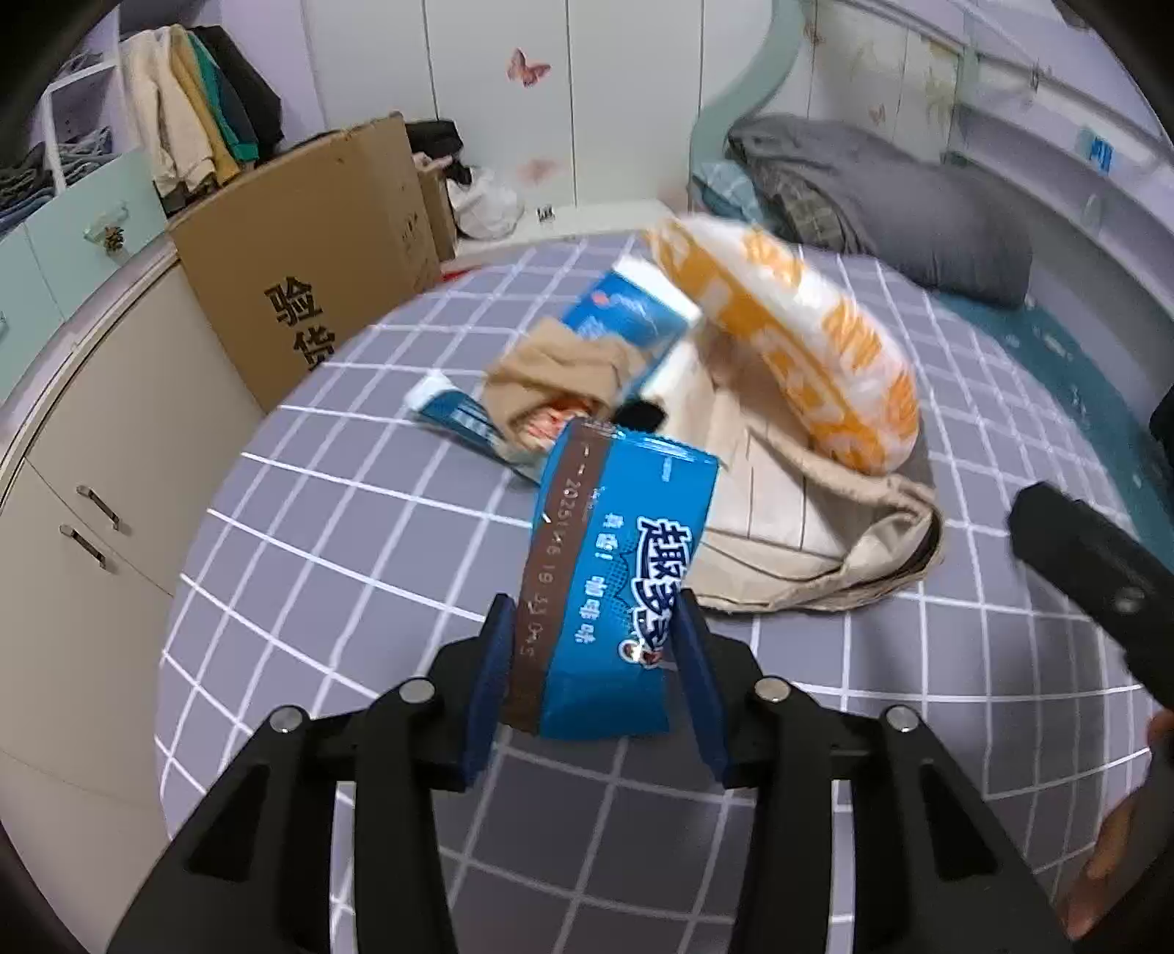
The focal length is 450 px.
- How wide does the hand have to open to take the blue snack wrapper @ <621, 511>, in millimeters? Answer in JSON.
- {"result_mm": 41}
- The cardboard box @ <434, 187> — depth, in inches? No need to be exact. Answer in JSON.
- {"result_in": 35}
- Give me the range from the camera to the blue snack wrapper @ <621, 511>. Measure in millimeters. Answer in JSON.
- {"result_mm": 122}
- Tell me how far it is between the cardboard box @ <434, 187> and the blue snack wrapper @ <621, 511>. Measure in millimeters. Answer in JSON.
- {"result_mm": 1149}
